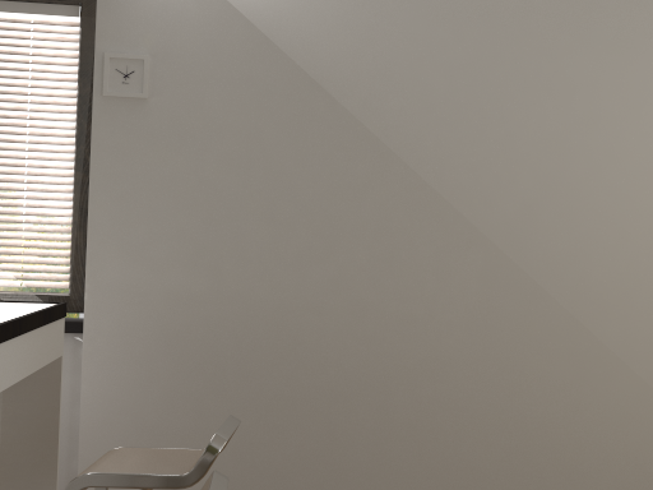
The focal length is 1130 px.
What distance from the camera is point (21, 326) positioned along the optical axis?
11.6 feet

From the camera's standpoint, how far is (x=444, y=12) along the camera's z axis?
4.91 m

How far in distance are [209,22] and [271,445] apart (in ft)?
5.97

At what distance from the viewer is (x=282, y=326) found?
4882mm

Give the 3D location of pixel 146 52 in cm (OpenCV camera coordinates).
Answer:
(-75, -81, 484)

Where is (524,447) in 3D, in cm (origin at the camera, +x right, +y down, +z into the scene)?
(87, 89, 495)

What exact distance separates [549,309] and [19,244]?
7.70 feet

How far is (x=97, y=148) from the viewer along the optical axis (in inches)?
190

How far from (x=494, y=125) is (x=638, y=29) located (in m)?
0.79

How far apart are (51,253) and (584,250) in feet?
7.73

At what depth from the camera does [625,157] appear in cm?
496

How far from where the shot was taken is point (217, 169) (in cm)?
486

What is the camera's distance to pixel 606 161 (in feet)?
16.2

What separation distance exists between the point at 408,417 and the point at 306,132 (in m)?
1.31

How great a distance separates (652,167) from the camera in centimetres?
497

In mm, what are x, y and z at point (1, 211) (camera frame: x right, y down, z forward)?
(-1412, -149, 5123)

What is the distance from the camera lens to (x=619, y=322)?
4964 millimetres

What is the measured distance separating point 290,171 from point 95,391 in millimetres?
1225
